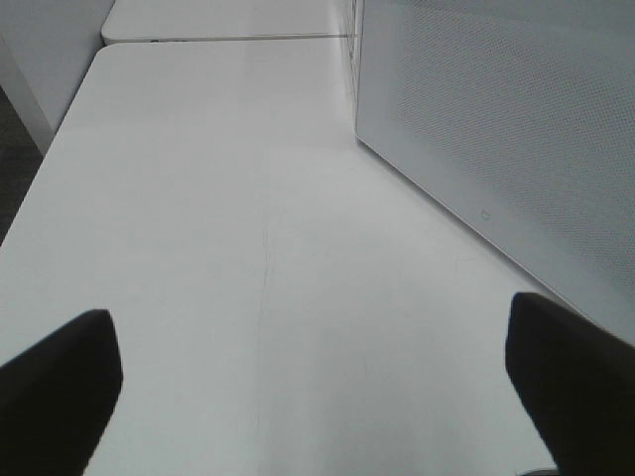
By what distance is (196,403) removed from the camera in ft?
1.18

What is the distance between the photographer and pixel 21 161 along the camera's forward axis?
152.4 cm

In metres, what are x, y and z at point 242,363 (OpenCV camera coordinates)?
(-0.056, 0.113, 0.379)

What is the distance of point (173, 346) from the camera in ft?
1.28

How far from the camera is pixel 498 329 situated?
0.39 m

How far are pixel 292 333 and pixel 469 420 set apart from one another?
144mm

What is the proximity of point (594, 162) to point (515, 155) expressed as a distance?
60 millimetres

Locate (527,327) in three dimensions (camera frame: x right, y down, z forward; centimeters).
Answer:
(4.8, 2.5, 11.1)

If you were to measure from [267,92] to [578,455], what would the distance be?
560mm

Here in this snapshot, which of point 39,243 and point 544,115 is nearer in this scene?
point 544,115

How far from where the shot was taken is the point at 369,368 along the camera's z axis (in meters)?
0.37

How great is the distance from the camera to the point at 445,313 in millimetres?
402

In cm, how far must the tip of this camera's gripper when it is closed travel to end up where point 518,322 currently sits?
4.8

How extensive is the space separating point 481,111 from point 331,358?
222 millimetres

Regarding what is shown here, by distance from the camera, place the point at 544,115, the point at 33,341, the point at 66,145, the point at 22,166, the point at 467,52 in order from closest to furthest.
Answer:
the point at 544,115
the point at 467,52
the point at 33,341
the point at 66,145
the point at 22,166

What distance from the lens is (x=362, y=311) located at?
0.41 m

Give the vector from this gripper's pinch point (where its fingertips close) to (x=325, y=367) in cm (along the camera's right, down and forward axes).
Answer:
(0.8, 8.4, 25.4)

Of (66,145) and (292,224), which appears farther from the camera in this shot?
(66,145)

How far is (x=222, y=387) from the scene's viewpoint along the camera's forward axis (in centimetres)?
36.7

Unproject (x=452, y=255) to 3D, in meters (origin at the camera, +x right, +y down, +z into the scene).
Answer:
(0.123, 0.035, 0.440)

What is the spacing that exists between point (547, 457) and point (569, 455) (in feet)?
0.92

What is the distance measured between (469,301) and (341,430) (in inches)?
5.91

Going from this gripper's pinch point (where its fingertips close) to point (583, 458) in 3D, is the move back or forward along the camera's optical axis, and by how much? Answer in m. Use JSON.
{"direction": "back", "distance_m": 0.028}

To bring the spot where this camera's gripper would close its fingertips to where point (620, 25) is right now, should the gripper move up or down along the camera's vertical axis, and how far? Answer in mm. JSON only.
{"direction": "up", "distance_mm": 135}

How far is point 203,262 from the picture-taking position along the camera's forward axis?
0.44 meters

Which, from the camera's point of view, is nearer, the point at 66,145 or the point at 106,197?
the point at 106,197

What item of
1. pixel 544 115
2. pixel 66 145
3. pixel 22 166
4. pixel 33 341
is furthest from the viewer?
pixel 22 166
